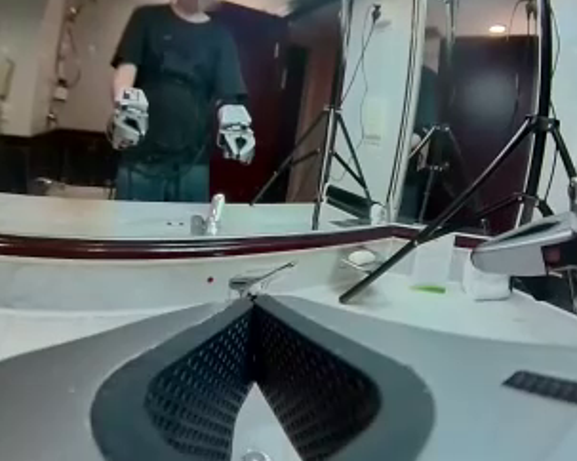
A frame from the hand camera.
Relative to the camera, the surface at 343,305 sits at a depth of 60.2 centimeters.
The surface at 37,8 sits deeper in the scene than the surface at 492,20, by 19.7 centimeters.
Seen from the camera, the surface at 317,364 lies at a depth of 8.5 centimeters.
